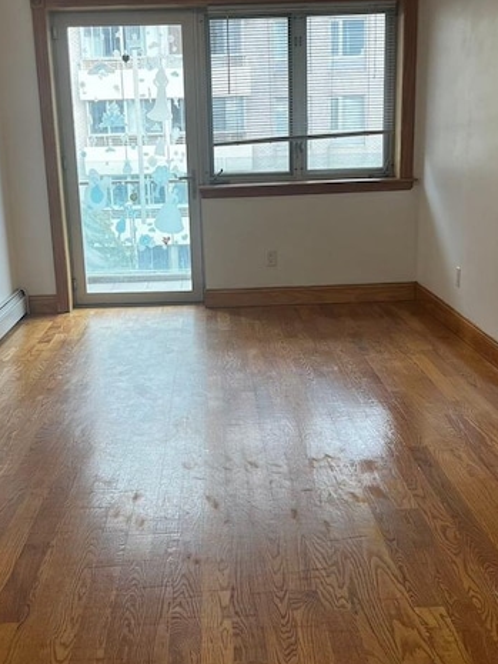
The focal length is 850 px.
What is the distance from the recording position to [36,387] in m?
4.33

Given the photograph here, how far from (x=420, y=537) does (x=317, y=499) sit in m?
0.42

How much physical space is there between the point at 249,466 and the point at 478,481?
2.75 ft

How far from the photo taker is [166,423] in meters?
3.73

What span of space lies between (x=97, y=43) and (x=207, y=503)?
412 cm

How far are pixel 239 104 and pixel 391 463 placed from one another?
359 centimetres

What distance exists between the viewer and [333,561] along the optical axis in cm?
245

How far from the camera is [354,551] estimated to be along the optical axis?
2511mm

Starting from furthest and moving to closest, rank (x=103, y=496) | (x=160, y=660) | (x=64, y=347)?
(x=64, y=347) → (x=103, y=496) → (x=160, y=660)

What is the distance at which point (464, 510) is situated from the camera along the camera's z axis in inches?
109

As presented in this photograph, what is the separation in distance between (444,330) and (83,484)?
2923mm

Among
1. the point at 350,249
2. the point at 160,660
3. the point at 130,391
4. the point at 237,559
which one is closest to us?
the point at 160,660

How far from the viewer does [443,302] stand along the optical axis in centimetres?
552

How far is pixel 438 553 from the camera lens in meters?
2.49

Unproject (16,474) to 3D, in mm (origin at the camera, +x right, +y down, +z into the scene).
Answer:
(-882, 542, 3187)

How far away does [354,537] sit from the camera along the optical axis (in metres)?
2.60

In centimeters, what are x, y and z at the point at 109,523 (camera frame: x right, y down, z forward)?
(-46, 63, 274)

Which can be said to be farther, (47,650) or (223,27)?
(223,27)

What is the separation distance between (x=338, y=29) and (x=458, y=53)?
3.85 ft

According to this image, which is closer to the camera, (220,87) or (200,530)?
(200,530)

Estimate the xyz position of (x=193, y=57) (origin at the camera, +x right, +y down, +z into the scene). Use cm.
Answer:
(-39, -188, 602)

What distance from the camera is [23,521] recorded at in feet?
9.10

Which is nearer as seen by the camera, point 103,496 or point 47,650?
point 47,650
